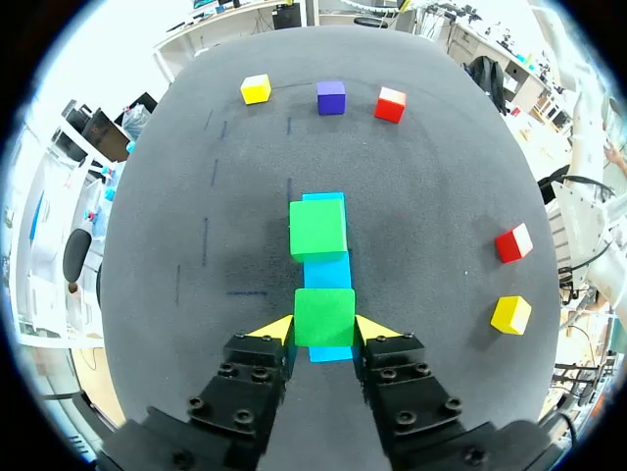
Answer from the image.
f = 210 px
The yellow cube at <256, 87> appears at a camera distance of 19.6 cm.
To grasp the green cube at <325, 309>, the gripper must open about 2.8 cm.
When the green cube at <325, 309> and the dark purple cube at <331, 93> are compared by distance to the camera, the closer is the green cube.
